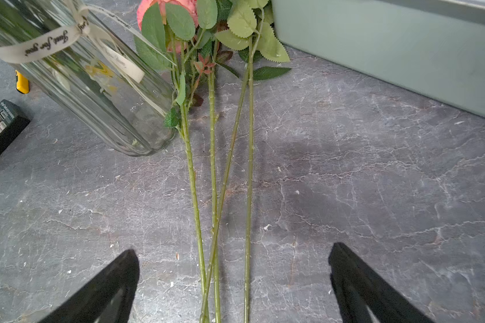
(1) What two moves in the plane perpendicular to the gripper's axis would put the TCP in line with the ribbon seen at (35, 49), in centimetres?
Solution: 14 centimetres left and 9 centimetres up.
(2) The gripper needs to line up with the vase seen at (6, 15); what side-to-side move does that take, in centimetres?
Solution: 14 centimetres left.
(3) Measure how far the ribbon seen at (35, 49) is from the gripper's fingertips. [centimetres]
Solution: Roughly 18 centimetres.
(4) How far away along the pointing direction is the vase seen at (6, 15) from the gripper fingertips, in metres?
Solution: Roughly 0.08 metres.
